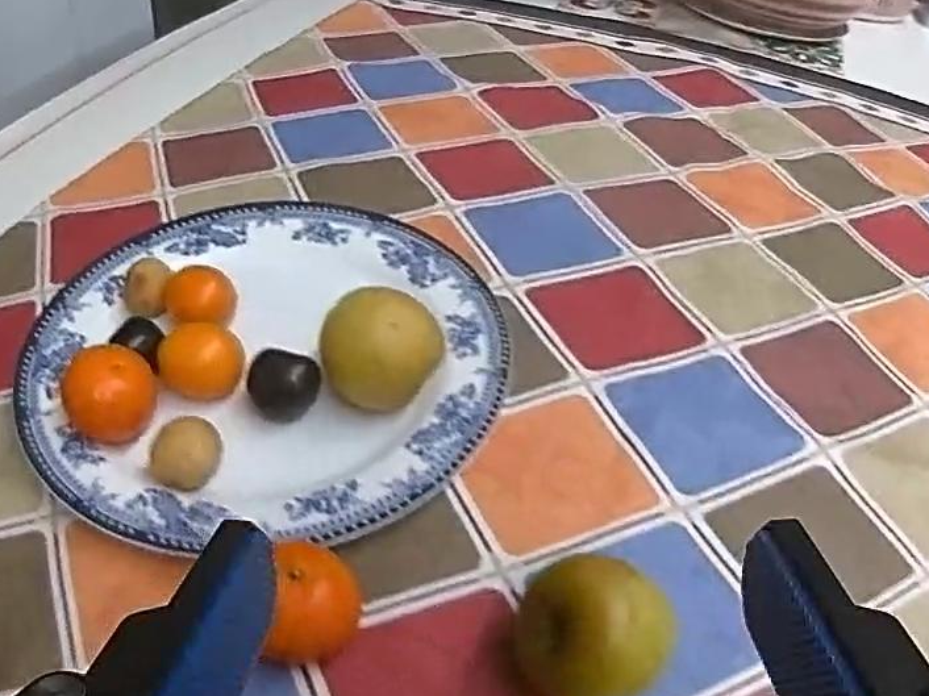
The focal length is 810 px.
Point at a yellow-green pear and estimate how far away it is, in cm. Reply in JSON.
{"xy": [383, 348], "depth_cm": 30.0}
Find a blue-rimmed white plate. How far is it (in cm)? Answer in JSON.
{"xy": [420, 446], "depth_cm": 30.2}
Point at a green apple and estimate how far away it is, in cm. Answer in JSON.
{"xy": [594, 630], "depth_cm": 21.5}
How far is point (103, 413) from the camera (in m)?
0.280
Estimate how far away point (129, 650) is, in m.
0.082
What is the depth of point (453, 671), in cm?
24.2
